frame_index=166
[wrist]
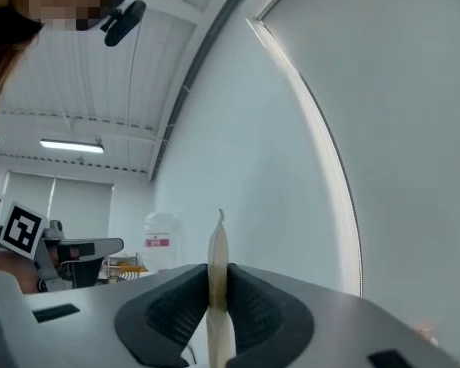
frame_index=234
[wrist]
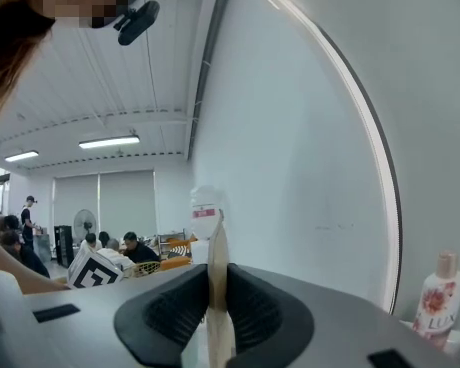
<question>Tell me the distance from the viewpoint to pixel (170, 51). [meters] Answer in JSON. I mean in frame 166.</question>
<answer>{"estimate_m": 1.36}</answer>
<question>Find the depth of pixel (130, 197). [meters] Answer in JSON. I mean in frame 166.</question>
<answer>{"estimate_m": 4.04}</answer>
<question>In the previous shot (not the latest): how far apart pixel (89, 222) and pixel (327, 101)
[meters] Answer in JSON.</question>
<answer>{"estimate_m": 5.41}</answer>
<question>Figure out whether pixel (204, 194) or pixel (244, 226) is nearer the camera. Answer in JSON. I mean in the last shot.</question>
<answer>{"estimate": "pixel (244, 226)"}</answer>
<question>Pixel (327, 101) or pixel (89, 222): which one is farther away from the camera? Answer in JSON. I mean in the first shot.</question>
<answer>{"estimate": "pixel (89, 222)"}</answer>
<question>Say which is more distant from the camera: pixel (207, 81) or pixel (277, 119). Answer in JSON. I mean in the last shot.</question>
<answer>{"estimate": "pixel (207, 81)"}</answer>
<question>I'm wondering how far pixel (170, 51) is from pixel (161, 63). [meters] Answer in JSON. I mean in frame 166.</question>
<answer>{"estimate_m": 0.20}</answer>
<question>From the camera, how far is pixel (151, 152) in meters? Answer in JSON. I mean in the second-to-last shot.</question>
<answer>{"estimate_m": 3.38}</answer>
